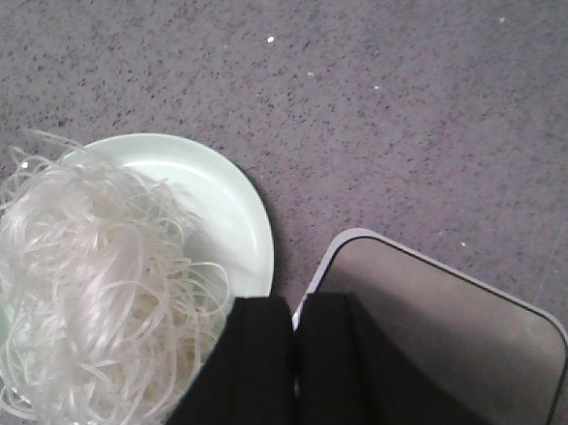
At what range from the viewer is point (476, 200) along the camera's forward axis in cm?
33.7

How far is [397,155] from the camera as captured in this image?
0.350 m

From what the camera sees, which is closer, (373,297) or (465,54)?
(373,297)

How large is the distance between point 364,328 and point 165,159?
274 mm

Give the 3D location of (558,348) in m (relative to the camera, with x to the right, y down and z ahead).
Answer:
(0.150, 0.074, 0.265)

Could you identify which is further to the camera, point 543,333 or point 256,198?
point 256,198

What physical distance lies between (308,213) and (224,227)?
0.058 metres

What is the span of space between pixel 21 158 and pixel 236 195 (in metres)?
0.167

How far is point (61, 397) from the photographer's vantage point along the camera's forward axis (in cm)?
26.0

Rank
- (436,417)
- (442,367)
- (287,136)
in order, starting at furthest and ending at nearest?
(287,136), (442,367), (436,417)

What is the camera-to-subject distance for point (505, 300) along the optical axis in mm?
274

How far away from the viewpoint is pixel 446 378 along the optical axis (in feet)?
0.855

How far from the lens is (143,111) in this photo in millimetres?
367

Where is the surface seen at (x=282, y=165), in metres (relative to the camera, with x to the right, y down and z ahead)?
(-0.001, -0.034, 0.347)

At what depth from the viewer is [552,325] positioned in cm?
26.8

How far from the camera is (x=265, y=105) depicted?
14.46 inches

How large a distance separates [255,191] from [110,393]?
144 mm

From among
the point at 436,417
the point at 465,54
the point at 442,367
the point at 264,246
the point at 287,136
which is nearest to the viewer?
the point at 436,417

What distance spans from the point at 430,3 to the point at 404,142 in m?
0.137

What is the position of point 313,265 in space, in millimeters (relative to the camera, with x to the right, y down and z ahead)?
(19, 35, 318)

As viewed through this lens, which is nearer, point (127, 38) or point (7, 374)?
point (7, 374)

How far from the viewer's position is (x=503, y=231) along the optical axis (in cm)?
32.8

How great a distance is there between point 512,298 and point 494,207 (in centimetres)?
8.2
